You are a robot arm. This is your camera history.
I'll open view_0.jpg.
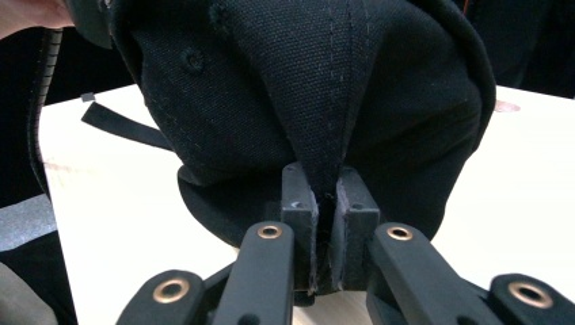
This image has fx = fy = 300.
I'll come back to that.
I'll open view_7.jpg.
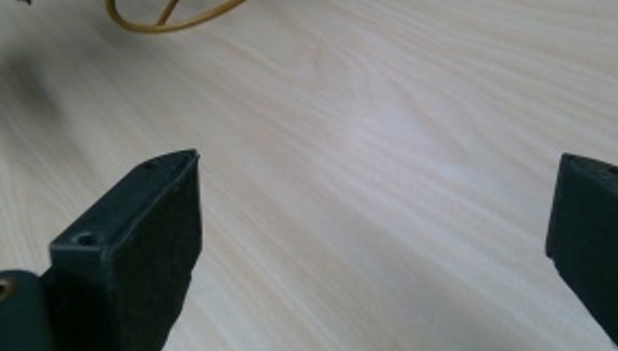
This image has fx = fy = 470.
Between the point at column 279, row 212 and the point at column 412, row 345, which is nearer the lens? The point at column 412, row 345
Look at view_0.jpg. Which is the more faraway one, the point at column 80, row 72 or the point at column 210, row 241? The point at column 80, row 72
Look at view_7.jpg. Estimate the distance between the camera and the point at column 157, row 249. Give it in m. 0.079 metres
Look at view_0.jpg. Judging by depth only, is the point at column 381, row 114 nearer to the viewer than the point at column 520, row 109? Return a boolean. True
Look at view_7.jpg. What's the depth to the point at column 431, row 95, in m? 0.244 metres
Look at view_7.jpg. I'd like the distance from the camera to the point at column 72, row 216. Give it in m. 0.272 metres
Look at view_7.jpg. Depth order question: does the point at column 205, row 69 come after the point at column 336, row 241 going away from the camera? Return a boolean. True
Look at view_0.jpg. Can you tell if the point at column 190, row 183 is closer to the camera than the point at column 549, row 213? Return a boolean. True
